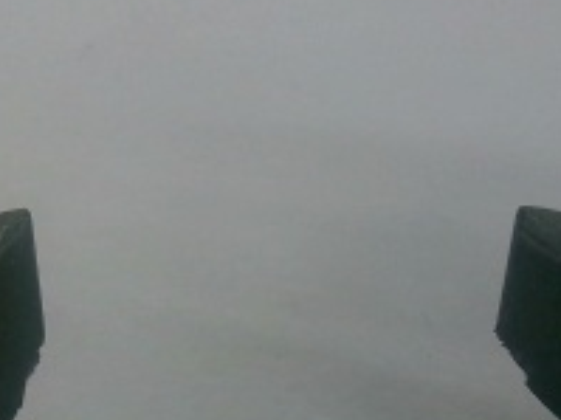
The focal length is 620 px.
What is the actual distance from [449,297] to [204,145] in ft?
0.255

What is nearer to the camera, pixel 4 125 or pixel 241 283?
pixel 241 283

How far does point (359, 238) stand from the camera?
0.153 m

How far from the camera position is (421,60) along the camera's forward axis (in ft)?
0.611

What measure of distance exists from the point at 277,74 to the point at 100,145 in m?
0.057

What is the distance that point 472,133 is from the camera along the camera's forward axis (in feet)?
0.555

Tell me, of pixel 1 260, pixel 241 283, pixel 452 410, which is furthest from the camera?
pixel 241 283

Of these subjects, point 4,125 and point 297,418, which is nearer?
point 297,418

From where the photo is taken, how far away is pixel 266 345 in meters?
0.138

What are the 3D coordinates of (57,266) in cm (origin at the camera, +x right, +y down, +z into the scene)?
(-5.8, 1.5, 15.4)

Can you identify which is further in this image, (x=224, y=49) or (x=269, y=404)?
(x=224, y=49)

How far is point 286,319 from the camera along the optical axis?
0.463ft

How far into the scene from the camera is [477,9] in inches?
7.75

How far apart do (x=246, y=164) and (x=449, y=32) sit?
7.6 centimetres

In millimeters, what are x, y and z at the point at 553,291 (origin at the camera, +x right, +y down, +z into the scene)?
(38, 12, 89)

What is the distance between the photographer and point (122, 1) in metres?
0.215

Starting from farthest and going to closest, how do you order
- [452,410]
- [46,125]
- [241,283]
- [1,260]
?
[46,125], [241,283], [452,410], [1,260]

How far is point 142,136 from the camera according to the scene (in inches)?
6.98

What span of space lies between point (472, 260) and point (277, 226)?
47 mm

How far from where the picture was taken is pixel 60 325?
14.4 cm

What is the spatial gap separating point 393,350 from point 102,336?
0.067m

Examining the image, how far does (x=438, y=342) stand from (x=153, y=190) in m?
0.083

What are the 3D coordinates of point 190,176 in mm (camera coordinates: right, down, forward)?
(-25, -9, 168)
